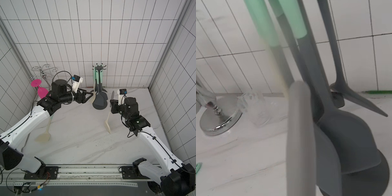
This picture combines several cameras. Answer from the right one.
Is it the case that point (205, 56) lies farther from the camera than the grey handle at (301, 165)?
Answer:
yes
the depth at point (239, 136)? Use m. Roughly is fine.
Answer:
Point (239, 136) sits about 0.62 m away.
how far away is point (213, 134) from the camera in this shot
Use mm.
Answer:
Its depth is about 662 mm.
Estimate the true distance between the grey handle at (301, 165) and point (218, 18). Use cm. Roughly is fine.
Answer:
Best guess: 64 cm.
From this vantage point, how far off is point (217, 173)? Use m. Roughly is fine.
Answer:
0.54 m.
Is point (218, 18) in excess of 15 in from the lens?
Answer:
yes
